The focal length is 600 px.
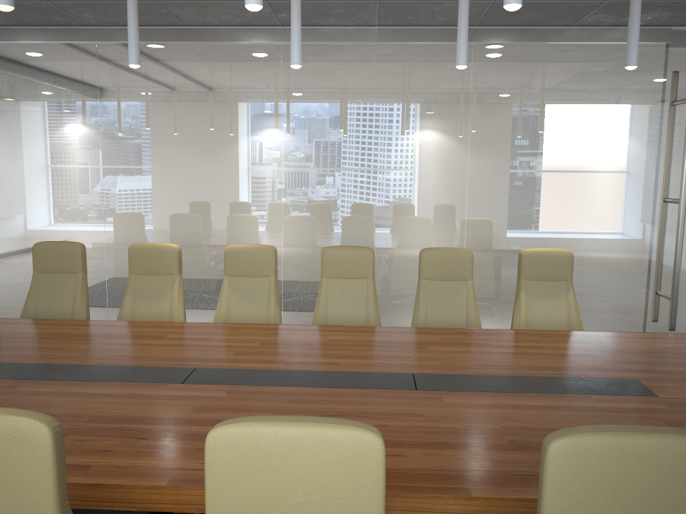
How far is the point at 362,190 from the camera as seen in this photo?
655 centimetres

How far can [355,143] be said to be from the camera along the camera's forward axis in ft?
21.3

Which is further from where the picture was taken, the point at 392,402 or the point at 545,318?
the point at 545,318

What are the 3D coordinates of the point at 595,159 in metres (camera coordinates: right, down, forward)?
(2.67, -1.03, 6.39)

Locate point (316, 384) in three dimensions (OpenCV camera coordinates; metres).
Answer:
(-0.14, 0.67, 3.17)

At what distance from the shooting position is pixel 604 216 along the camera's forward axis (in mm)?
6465

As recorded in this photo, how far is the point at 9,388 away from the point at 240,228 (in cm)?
378

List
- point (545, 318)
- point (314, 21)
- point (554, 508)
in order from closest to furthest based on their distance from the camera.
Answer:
point (554, 508) < point (545, 318) < point (314, 21)

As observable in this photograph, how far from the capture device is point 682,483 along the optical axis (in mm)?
1397

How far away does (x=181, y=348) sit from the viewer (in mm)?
3769

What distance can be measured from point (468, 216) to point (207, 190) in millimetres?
2860

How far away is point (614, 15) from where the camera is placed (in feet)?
18.9

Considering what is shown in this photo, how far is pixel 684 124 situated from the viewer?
20.8ft

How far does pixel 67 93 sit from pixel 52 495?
604 centimetres

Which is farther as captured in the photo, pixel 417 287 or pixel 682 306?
pixel 682 306

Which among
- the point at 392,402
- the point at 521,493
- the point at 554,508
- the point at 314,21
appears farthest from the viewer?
the point at 314,21

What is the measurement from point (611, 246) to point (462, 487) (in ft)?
16.7

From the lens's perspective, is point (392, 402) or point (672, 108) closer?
point (392, 402)

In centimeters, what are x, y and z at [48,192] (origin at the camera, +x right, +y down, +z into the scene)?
(-327, -72, 672)

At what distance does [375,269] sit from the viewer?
6.66 meters

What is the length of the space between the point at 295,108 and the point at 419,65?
1384 millimetres

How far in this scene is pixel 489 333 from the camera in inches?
165

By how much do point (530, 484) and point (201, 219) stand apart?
5.18 meters
